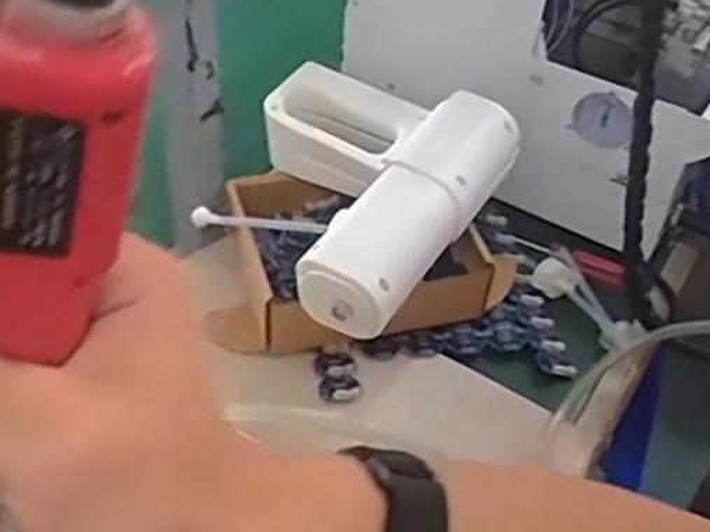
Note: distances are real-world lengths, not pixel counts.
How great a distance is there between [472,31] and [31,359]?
548mm

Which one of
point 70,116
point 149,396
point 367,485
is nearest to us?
point 70,116

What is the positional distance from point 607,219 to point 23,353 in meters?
0.581

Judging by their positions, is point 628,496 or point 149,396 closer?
point 149,396

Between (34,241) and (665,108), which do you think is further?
(665,108)

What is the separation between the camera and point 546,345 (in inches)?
25.39

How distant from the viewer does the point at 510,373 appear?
0.635 metres

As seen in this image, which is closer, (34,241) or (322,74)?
(34,241)

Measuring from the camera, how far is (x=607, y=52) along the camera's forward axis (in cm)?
70.8

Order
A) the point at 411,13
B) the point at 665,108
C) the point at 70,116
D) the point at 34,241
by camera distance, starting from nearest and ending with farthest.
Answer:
the point at 70,116, the point at 34,241, the point at 665,108, the point at 411,13

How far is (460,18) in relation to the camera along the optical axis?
68.9 centimetres

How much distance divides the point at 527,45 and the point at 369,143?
0.470ft

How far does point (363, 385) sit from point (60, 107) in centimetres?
45.8

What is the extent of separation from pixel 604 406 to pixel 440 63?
303mm

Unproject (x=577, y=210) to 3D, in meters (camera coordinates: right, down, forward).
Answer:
(0.185, -0.046, 0.726)

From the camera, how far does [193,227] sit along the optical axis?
0.664m

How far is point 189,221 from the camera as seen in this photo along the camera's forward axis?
0.655m

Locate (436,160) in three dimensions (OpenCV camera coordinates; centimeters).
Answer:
(6.2, -8.0, 66.1)

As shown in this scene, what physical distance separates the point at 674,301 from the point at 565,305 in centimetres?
10.6

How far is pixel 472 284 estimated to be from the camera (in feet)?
2.059

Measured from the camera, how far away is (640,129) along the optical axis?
1.545ft

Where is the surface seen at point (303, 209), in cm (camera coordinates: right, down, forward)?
(-4.2, -4.6, 70.0)

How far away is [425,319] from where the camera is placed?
2.089 ft
